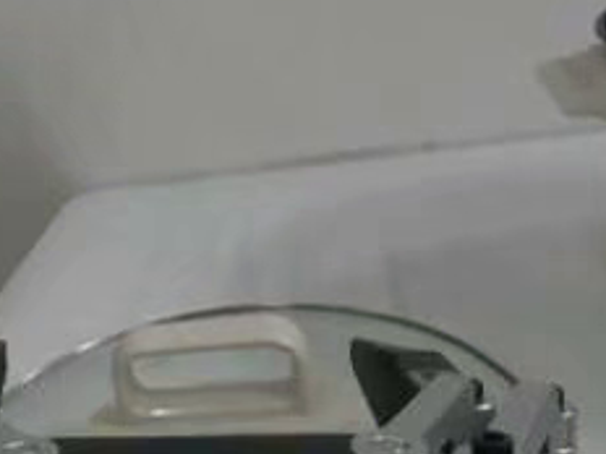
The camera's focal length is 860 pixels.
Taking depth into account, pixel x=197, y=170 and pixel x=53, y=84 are 15.6 cm apart.
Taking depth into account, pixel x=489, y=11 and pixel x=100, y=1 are 33.1 cm apart.
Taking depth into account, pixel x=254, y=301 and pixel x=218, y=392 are 15.4 cm apart.
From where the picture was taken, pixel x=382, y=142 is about 78.1 cm away.
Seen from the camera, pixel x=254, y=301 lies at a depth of 54.9 cm.
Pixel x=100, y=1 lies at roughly 73.5 cm from the camera.
